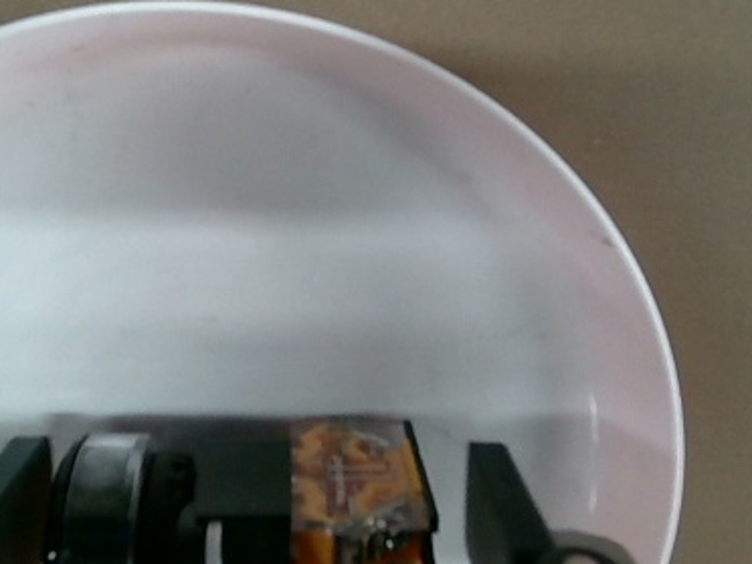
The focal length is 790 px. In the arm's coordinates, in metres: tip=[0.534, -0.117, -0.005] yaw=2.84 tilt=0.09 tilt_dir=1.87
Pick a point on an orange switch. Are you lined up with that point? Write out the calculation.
Orange switch: at (324, 542)
Spot straight below the gripper: (266, 468)
Offset right in the image ≈ 0.010 m
Offset up in the image ≈ 0.007 m (as if seen from straight overhead; perspective puts the point's pixel below the landing spot)
Image right, in the arm's axes = (cos(yaw), sin(yaw)) = (cos(2.84), sin(2.84)) = (-0.955, 0.297)
Image up, in the arm's axes = (-sin(yaw), cos(yaw)) = (-0.297, -0.955)
Move = offset right × image right + offset up × image up = 0.010 × (-0.955, 0.297) + 0.007 × (-0.297, -0.955) = (-0.012, -0.004) m
Target = tip + move = (0.534, -0.117) + (-0.012, -0.004) = (0.522, -0.121) m
Length of the move = √((-0.012)² + (-0.004)²) = 0.013 m
Lined up (within 0.02 m)? 0.013 < 0.02, so yes
